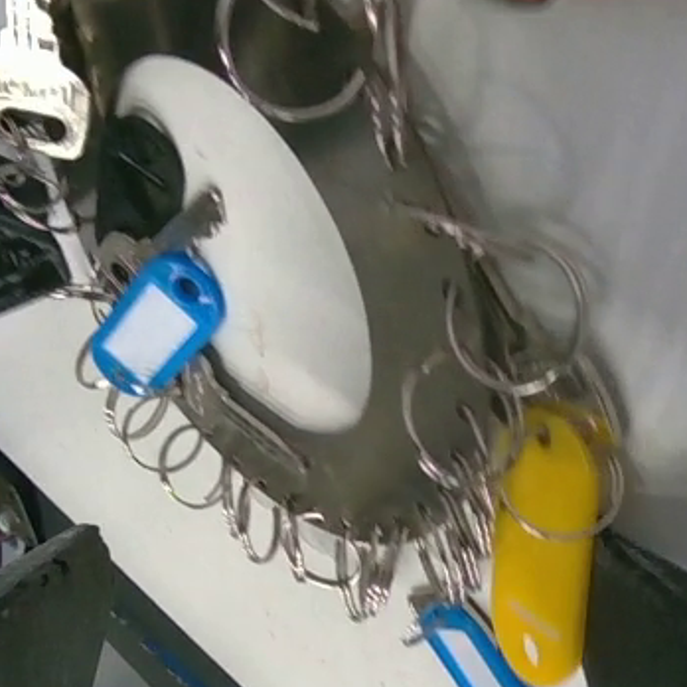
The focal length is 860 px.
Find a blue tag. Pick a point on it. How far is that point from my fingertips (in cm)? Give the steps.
Where the fingertips would meet: at (339, 538), depth ≈ 14.9 cm
Blue tag: at (162, 324), depth ≈ 20.2 cm
Ahead = object depth - fingertip depth = 20.2 - 14.9 = 5.3 cm
Right of the fingertips ≈ -4.2 cm
Down from the fingertips ≈ -4.4 cm
Distance = √(ahead² + right² + down²) = √(5.3² + (-4.2)² + (-4.4)²) = 8.1 cm
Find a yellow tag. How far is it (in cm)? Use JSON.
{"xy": [551, 486], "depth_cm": 13.5}
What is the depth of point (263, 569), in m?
0.266
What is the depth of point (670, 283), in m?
0.111
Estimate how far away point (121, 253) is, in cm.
20.8
